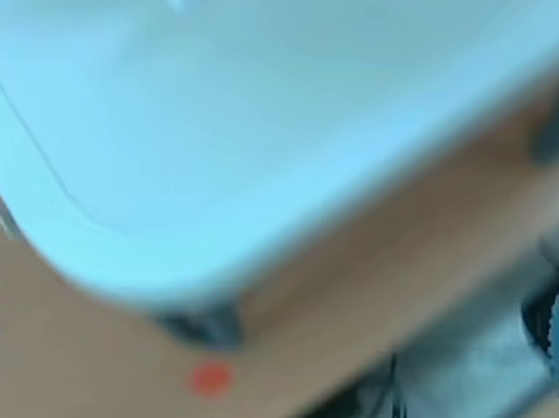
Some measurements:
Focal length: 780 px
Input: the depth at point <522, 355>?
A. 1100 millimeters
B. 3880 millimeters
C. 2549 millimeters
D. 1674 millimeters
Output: A
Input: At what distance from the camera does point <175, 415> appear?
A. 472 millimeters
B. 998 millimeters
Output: A
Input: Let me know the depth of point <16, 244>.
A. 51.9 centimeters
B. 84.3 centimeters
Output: A
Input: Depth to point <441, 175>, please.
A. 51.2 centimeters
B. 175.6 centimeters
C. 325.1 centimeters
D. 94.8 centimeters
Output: A
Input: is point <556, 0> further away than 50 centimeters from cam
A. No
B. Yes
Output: A
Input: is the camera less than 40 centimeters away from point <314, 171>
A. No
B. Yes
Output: B
